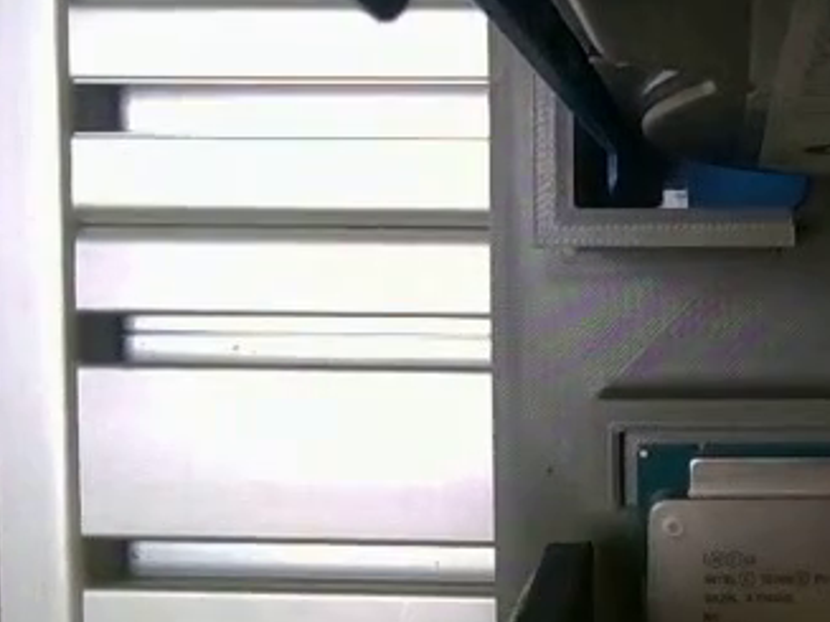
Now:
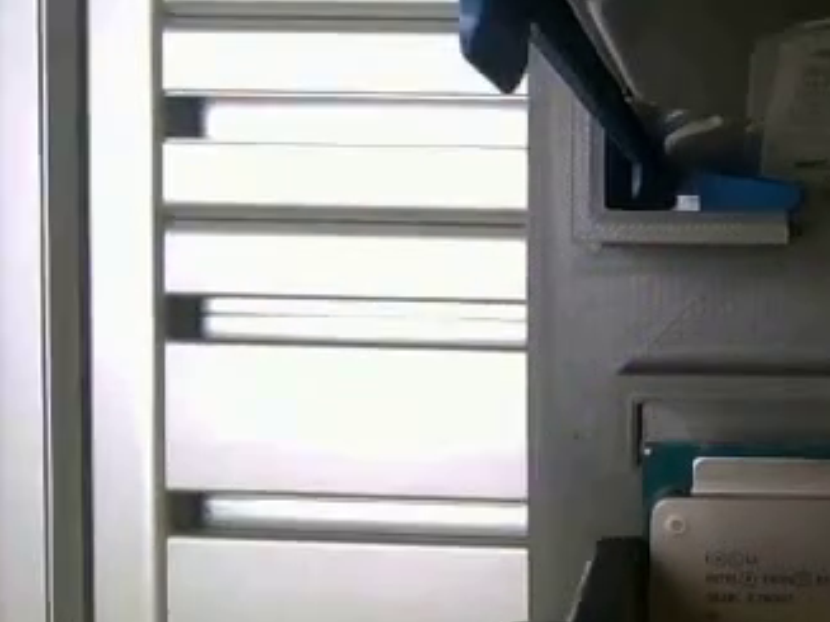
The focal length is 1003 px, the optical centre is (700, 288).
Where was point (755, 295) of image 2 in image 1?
[754, 304]
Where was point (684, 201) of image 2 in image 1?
[670, 198]
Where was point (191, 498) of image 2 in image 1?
[114, 546]
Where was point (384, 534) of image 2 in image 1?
[334, 581]
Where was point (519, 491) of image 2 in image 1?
[485, 532]
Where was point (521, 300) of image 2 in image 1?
[486, 314]
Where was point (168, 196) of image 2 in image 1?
[79, 199]
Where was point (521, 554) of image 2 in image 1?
[489, 603]
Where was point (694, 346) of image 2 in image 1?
[684, 364]
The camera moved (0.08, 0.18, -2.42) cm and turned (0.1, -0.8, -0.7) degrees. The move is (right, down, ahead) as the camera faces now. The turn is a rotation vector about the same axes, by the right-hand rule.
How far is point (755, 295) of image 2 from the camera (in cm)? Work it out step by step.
Match in image 1: (754, 304)
Lens distortion: small
With the camera's turn undone = (754, 304) rotated by (-0.1, 0.8, 0.7) degrees = (768, 307)
Shift in x = 768 - 755 = 13 px
Pixels from centre = 768 - 700 = 68 px
Depth = (focal length · move right - pixels from centre · move ahead) / shift = (1003 · 0.08 - 68 · (-2.42)) / 13 = (80.24 - (-164.56)) / 13 = 244.8 / 13 = 18.8 cm
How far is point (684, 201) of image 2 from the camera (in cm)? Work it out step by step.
Match in image 1: (670, 198)
Lens distortion: small
With the camera's turn undone = (670, 198) rotated by (-0.1, 0.8, 0.7) degrees = (685, 200)
Shift in x = 685 - 684 = 1 px, too small to triangulate
Depth ≈ 17.6 cm
